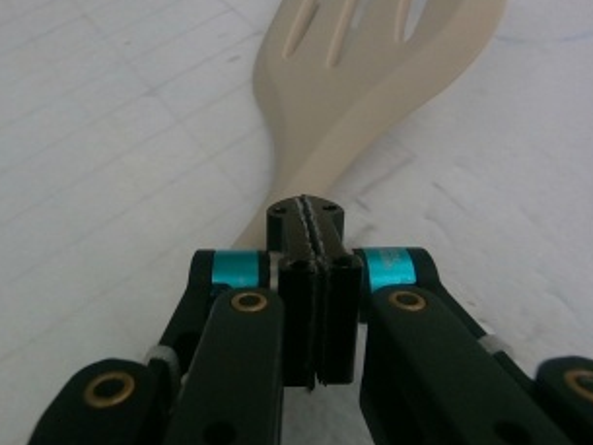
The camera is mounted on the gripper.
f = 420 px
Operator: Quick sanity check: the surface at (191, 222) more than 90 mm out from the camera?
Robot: yes
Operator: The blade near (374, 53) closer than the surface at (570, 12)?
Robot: yes
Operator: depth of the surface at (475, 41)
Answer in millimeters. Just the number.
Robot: 93
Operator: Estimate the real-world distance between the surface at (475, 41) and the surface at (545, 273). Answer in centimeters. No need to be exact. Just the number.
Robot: 6
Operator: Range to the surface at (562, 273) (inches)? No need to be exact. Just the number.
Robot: 4
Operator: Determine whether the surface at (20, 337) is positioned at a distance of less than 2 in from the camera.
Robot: no
